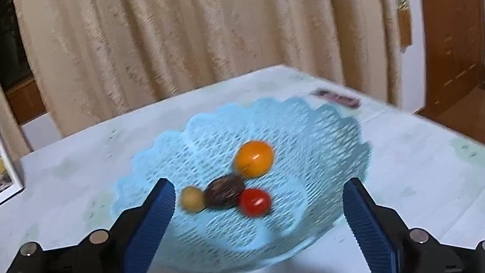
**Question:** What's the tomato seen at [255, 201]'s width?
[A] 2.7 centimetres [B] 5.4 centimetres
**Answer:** A

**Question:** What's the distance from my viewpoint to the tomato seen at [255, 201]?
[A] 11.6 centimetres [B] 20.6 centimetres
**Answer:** B

